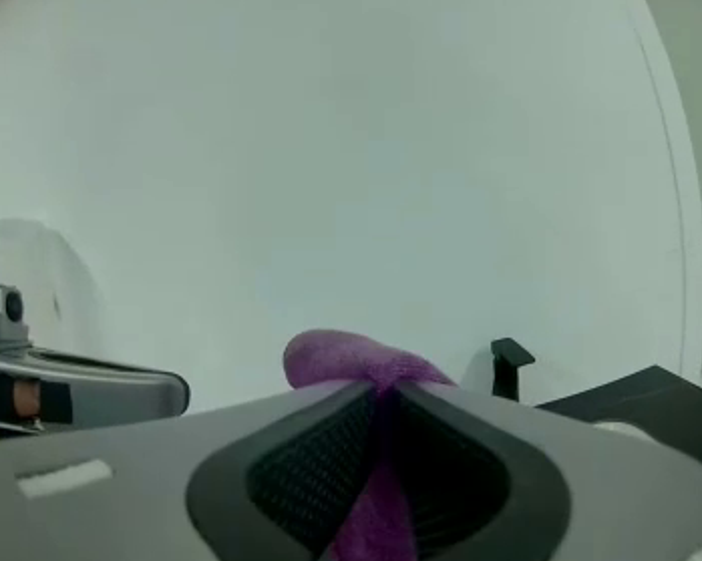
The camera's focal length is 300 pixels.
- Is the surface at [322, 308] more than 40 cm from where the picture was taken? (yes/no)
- Yes
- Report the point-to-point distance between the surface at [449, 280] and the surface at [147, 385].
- 50 cm
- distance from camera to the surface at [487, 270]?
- 54 cm
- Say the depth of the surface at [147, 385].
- 16 cm
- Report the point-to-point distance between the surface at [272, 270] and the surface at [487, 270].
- 41 cm
